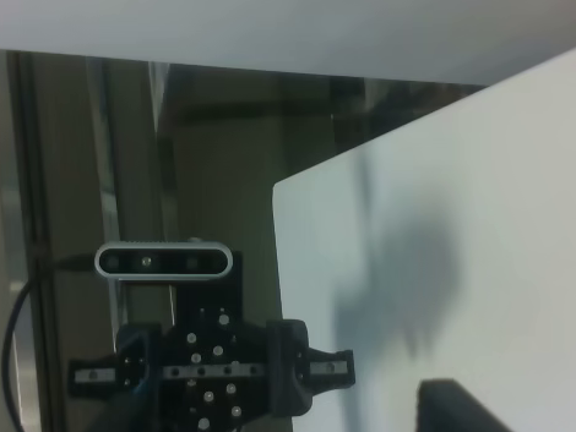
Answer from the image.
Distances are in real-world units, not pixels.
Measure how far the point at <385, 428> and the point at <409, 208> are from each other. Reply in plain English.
15.1 cm
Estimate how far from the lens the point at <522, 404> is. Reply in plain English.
It's 32.5 cm away.
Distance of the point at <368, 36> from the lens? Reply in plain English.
About 48.9 cm.
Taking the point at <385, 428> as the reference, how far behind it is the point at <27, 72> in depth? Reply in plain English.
Roughly 115.9 cm.
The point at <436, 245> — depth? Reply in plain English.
Close to 38.7 cm.
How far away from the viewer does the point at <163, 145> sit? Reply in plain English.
It's roughly 164.8 cm from the lens.
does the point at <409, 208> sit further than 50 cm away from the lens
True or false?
false
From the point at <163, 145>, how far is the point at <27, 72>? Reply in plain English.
It comes to 33.9 cm.
